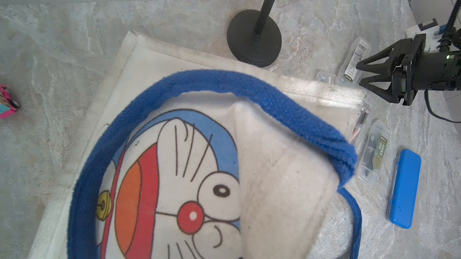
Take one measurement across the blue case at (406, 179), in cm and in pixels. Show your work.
Actual size ≈ 15.7 cm
Edges: (398, 225), (411, 151)
Size in pixels = sqrt((411 - 398)^2 + (225 - 151)^2) = 75 px
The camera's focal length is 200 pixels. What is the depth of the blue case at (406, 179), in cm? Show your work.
Depth = focal length * actual size / size in pixels = 200 * 15.7 / 75 = 41.9 cm
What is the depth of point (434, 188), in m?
0.45
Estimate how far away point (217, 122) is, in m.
0.14
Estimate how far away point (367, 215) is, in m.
0.40
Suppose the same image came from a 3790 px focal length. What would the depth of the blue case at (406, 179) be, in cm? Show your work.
Depth = focal length * actual size / size in pixels = 3790 * 15.7 / 75 = 793.4 cm
